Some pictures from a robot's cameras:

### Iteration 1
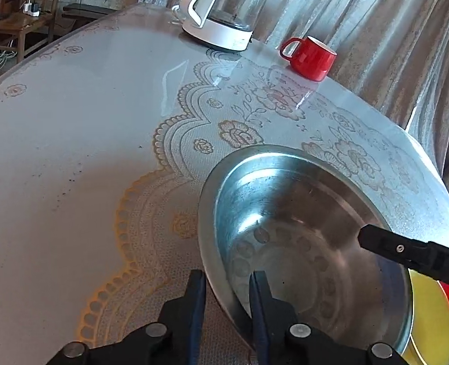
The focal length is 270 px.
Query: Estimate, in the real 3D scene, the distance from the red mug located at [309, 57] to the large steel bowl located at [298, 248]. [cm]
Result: Approximately 48.2 cm
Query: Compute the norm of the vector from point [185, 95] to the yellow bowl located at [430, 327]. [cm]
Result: Approximately 38.3 cm
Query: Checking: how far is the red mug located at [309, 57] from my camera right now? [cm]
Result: Approximately 53.3 cm
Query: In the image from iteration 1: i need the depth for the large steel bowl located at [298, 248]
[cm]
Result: Approximately 20.8 cm
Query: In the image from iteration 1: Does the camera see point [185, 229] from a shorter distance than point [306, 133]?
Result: Yes

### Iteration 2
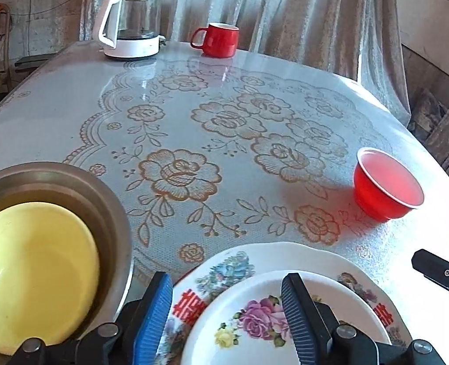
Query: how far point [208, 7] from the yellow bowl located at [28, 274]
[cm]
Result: Approximately 179.1 cm
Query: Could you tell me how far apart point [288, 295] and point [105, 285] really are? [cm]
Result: Approximately 11.3 cm
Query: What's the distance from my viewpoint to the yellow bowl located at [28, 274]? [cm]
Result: Approximately 16.1 cm
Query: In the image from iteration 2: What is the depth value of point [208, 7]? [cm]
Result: Approximately 148.1 cm
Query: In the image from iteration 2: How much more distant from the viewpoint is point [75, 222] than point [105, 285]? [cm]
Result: Approximately 2.3 cm
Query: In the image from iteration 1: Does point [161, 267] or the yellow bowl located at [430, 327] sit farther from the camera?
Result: The yellow bowl located at [430, 327]
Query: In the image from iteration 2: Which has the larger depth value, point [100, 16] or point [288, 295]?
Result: Point [100, 16]
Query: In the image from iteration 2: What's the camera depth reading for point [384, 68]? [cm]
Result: Approximately 162.8 cm
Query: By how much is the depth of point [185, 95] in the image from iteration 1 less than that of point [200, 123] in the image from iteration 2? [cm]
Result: 8.2 cm
